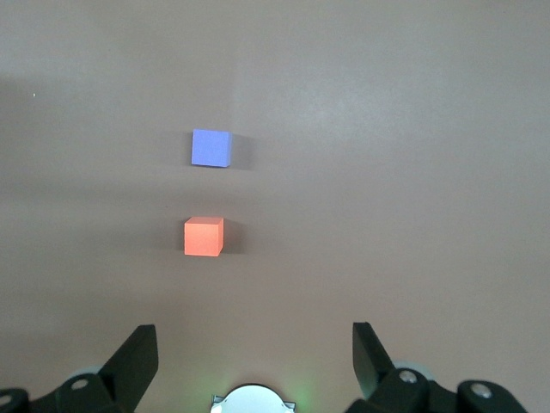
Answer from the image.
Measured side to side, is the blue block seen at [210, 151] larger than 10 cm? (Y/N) N.
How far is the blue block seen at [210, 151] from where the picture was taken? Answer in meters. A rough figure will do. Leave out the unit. 0.58
